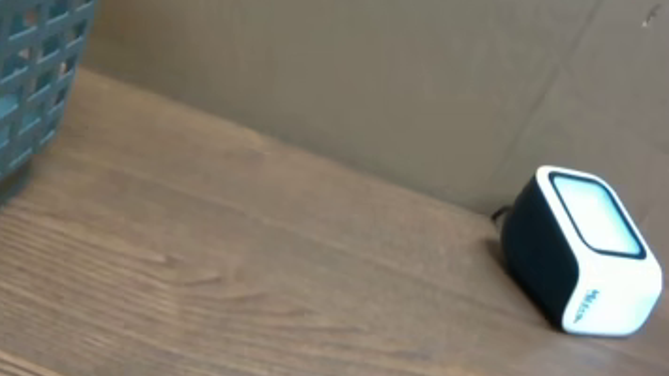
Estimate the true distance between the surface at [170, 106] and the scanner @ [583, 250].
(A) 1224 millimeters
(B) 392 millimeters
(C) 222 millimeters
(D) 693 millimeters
B
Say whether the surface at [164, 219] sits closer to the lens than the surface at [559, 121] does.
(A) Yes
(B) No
A
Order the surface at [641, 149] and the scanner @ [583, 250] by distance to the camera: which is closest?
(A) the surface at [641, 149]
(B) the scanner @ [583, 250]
B
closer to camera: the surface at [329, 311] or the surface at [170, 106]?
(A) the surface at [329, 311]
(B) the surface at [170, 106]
A
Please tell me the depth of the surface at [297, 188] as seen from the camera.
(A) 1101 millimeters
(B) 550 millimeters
B
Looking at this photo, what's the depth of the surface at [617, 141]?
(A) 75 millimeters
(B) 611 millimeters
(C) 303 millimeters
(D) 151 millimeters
B
